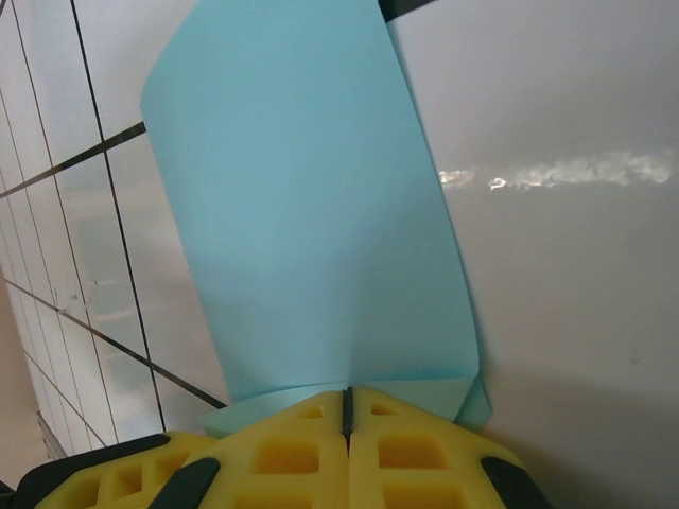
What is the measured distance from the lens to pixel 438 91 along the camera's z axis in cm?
6.6

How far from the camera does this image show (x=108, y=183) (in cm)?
18.3

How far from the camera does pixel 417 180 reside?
7.2 cm

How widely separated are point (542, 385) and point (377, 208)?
0.134 feet

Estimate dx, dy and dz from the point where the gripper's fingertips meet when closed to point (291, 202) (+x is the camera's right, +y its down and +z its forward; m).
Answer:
(-0.013, -0.048, 0.004)

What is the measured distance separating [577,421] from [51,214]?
0.32 m

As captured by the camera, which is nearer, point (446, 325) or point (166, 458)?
point (446, 325)

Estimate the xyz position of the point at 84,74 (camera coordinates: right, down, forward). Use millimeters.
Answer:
(-108, -78, 176)

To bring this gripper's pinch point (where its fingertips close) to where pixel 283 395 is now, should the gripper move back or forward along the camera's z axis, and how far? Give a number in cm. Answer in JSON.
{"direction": "forward", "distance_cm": 2.3}

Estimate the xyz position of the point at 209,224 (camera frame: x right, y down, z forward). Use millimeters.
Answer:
(-39, -10, 126)

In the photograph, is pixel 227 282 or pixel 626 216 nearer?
pixel 626 216

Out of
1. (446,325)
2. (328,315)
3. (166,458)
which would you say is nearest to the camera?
(446,325)

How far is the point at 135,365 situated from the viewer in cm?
21.4

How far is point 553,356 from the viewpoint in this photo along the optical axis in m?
0.06

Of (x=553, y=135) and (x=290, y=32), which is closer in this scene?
(x=553, y=135)

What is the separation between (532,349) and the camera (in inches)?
2.52

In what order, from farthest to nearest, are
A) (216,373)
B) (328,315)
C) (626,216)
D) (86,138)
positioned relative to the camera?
1. (86,138)
2. (216,373)
3. (328,315)
4. (626,216)

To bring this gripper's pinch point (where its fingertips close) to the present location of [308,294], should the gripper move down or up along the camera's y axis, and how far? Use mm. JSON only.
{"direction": "up", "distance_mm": 26}

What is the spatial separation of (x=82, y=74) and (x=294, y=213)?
0.14 metres

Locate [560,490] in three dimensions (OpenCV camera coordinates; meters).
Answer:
(0.035, 0.037, 0.066)

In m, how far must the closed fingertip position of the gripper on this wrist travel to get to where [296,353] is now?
0.02

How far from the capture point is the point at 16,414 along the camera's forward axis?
604 millimetres

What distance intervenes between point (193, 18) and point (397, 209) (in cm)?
8.0

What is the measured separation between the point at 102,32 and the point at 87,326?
7.52 inches

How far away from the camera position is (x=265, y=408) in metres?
0.12

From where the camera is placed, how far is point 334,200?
0.09 metres

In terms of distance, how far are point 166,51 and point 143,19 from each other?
1.7 centimetres
